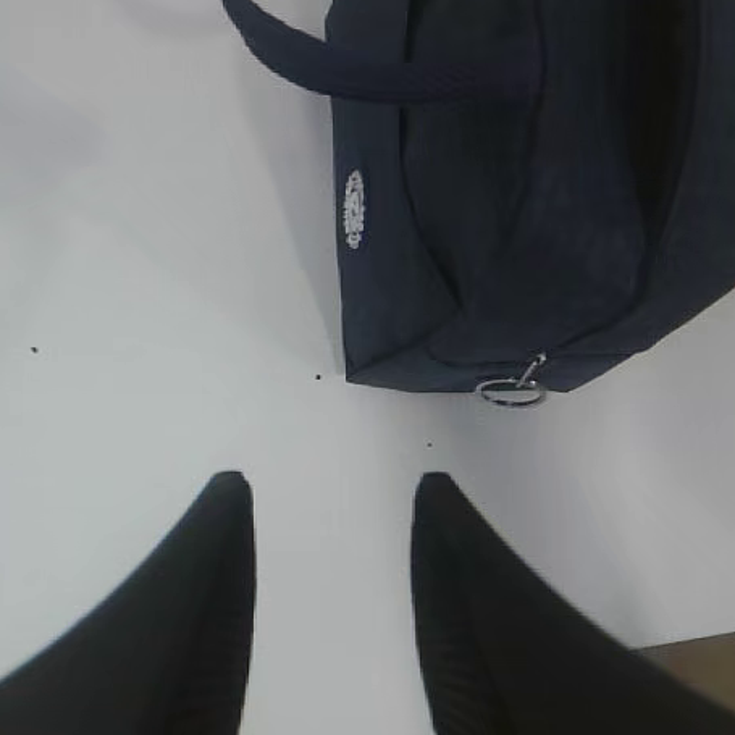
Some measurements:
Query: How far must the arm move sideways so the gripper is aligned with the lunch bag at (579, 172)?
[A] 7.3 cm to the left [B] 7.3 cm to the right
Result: [B] 7.3 cm to the right
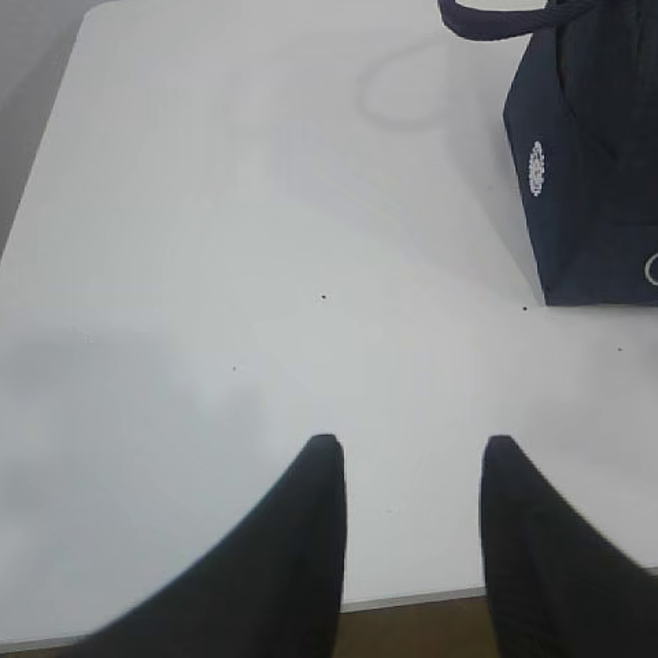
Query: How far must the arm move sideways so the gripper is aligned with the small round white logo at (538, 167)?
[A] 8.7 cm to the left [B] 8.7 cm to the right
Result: [B] 8.7 cm to the right
